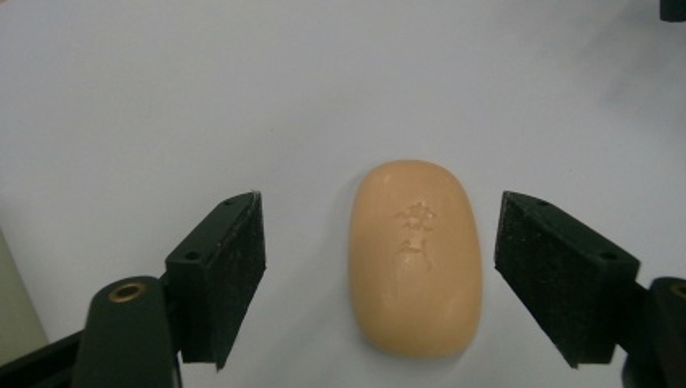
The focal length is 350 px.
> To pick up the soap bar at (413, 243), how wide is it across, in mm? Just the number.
56
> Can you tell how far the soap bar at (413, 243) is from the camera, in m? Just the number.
0.149
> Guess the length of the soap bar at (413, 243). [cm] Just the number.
8.8
